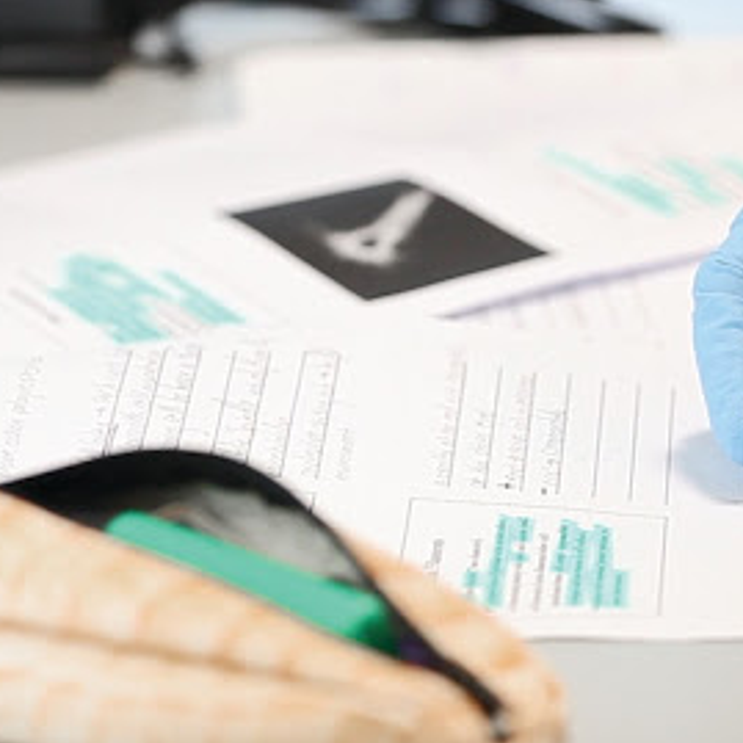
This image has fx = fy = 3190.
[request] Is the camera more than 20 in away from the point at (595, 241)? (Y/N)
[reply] Y
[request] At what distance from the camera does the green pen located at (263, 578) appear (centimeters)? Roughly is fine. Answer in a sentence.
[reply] The green pen located at (263, 578) sits 73 cm from the camera.
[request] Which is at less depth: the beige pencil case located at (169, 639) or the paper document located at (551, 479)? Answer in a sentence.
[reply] Comparing how far the beige pencil case located at (169, 639) and the paper document located at (551, 479) are from the camera, the nearer is the beige pencil case.
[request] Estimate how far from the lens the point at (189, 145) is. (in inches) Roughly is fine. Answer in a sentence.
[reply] Seen from the camera, the point at (189, 145) lies at a depth of 42 in.
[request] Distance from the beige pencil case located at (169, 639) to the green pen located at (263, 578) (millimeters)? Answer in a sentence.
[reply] The real-world distance between the green pen located at (263, 578) and the beige pencil case located at (169, 639) is approximately 33 mm.
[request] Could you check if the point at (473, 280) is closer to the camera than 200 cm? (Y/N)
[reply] Y
